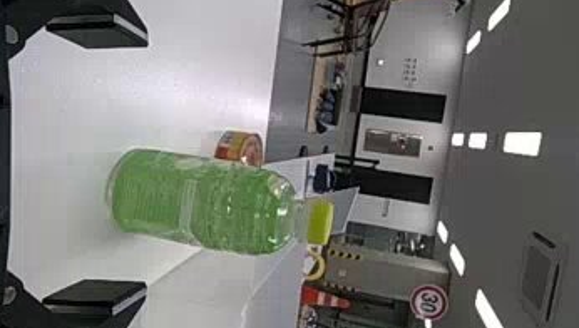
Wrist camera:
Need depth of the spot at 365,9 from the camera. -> About 379.6 centimetres.
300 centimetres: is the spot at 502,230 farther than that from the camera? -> Yes.
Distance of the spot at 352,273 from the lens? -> About 833.0 centimetres.
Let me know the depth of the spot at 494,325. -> About 459.2 centimetres.
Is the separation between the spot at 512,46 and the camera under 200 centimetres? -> No.
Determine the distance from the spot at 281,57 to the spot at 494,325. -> About 436.5 centimetres.
